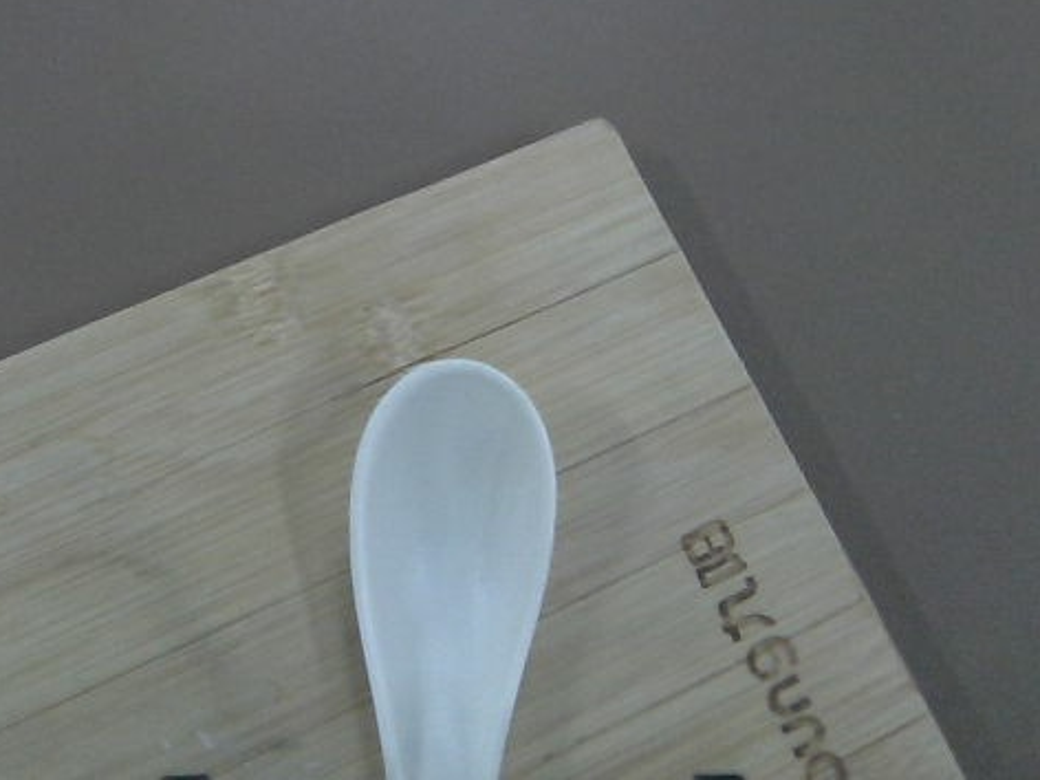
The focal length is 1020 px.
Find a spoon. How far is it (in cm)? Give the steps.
Location: (452, 477)
Edge pixels: (353, 569), (547, 569)
Apparent size = 547 - 353 = 194 px
Physical size ~ 3.5 cm
Distance from the camera = focal length * physical size / apparent size = 1020 * 3.5 / 194 = 18.4 cm
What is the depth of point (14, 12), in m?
0.236
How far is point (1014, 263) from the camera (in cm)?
23.2
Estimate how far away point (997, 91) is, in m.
0.244
